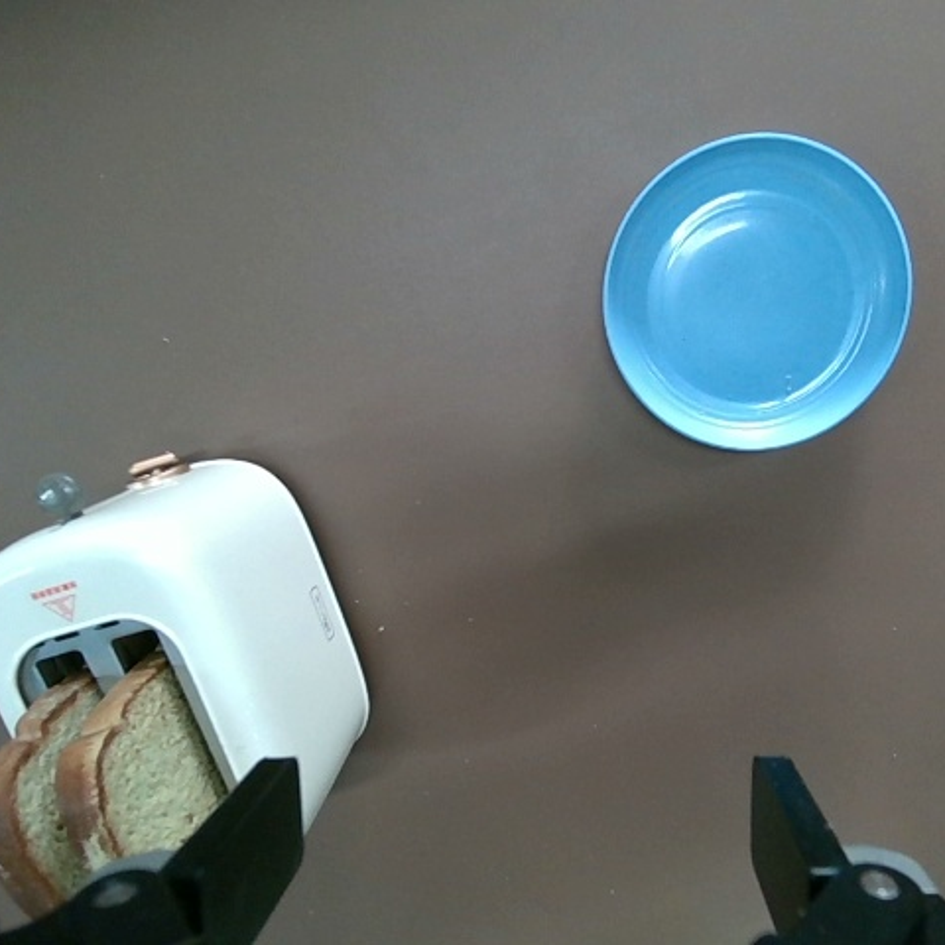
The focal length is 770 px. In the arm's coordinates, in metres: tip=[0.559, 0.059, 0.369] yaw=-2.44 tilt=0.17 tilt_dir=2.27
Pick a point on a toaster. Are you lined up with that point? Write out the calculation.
Toaster: pixel (176, 611)
Where the gripper would land: (562, 433)
Offset right in the image ≈ -0.193 m
Offset up in the image ≈ -0.055 m
Image right, in the arm's axes = (cos(yaw), sin(yaw)) = (cos(-2.44), sin(-2.44)) = (-0.764, -0.645)
Image up, in the arm's axes = (-sin(yaw), cos(yaw)) = (0.645, -0.764)
Move = offset right × image right + offset up × image up = -0.193 × (-0.764, -0.645) + (-0.055) × (0.645, -0.764) = (0.112, 0.167) m
Target = tip + move = (0.559, 0.059) + (0.112, 0.167) = (0.671, 0.226) m
Distance to move = √(0.112² + 0.167²) = 0.201 m
Lined up (within 0.02 m)? 0.201 ≥ 0.02, so no
